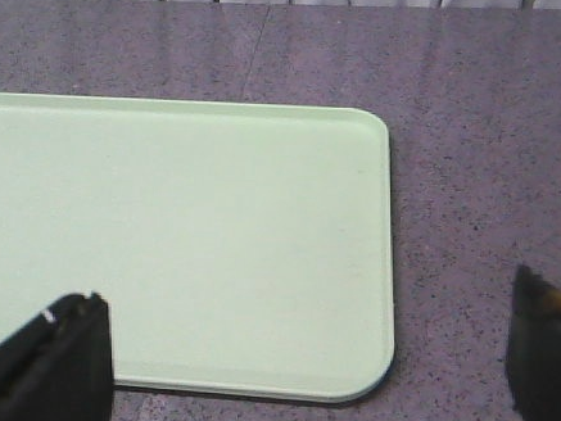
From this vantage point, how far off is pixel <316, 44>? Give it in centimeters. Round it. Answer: Roughly 62 centimeters.
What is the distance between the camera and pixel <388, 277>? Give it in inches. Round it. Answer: Pixel <388, 277> sits about 15 inches away.
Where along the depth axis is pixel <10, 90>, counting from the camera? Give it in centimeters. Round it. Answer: Roughly 56 centimeters.
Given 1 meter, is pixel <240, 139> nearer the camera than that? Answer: Yes.
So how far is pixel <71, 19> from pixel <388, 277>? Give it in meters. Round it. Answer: Around 0.48 meters.
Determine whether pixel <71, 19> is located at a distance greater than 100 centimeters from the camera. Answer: No.
